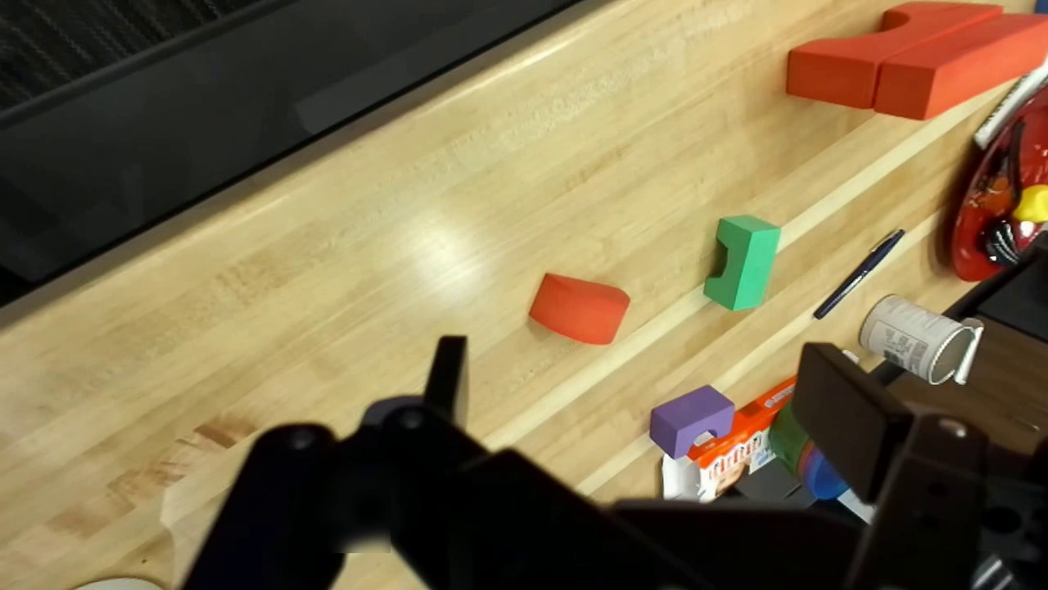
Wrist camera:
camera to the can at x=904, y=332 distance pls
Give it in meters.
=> I'd say 0.707m.
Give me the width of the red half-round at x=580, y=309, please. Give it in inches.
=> Roughly 1.8in.
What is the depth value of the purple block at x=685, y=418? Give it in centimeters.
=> Its depth is about 58.3cm.
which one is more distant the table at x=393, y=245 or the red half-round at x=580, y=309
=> The red half-round is further away.
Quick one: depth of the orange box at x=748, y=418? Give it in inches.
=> I'd estimate 26.2in.
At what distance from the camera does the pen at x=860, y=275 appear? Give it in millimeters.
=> Its depth is about 677mm.
